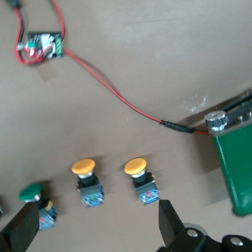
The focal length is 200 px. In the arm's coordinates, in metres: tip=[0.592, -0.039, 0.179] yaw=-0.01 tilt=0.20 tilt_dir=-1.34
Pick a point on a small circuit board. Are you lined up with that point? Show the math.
Small circuit board: pixel (43, 46)
Going straight down, the gripper lands at: (101, 134)
Gap right in the image ≈ -0.077 m
Gap up in the image ≈ 0.139 m
Image right, in the arm's axes = (cos(yaw), sin(yaw)) = (cos(-0.01), sin(-0.01)) = (1.000, -0.010)
Image up, in the arm's axes = (-sin(yaw), cos(yaw)) = (0.010, 1.000)
Move = gap right · image right + gap up · image up = -0.077 · (1.000, -0.010) + 0.139 · (0.010, 1.000) = (-0.076, 0.140) m
Target = tip + move = (0.592, -0.039) + (-0.076, 0.140) = (0.516, 0.101) m
Distance to move = √((-0.076)² + 0.140²) = 0.159 m
Lined up (within 0.02 m)? 0.159 ≥ 0.02, so no
